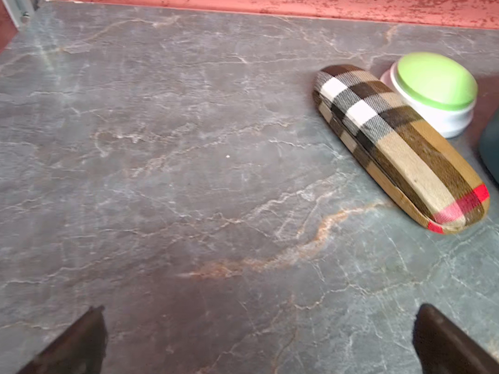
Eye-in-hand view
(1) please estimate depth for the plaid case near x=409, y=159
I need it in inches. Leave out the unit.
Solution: 8.5
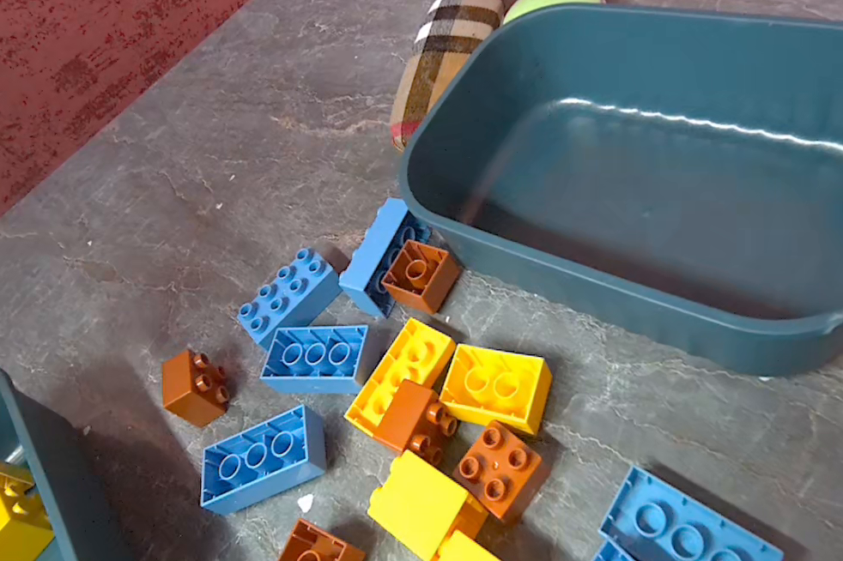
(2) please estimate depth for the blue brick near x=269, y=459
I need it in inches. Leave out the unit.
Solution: 12.2
